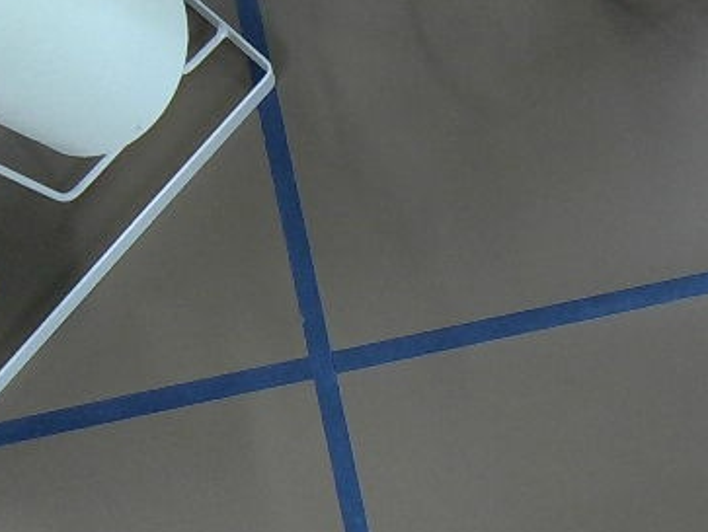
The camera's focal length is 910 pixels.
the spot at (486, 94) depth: 41.7 cm
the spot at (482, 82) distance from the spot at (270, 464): 19.7 cm
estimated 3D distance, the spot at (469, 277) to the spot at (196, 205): 12.5 cm
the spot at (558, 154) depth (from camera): 41.2 cm
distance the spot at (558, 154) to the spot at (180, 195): 17.1 cm
